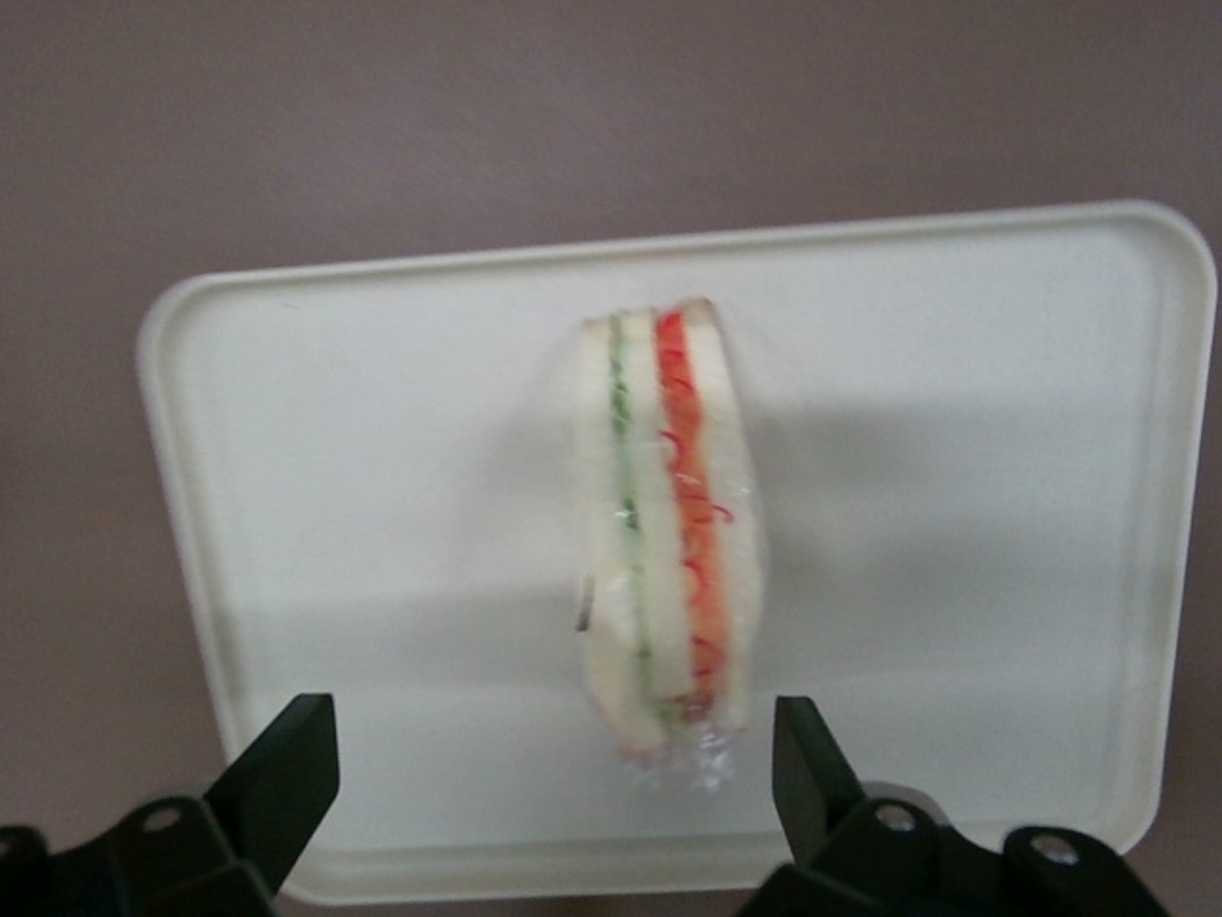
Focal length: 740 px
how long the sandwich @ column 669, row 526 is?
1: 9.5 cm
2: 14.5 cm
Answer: 2
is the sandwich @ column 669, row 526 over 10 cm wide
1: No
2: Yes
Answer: 1
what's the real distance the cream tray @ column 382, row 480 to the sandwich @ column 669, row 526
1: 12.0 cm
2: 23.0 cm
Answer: 1
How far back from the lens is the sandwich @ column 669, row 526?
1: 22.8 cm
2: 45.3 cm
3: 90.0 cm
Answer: 1
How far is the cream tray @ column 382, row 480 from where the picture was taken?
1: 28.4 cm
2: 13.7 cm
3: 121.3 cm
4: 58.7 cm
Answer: 1
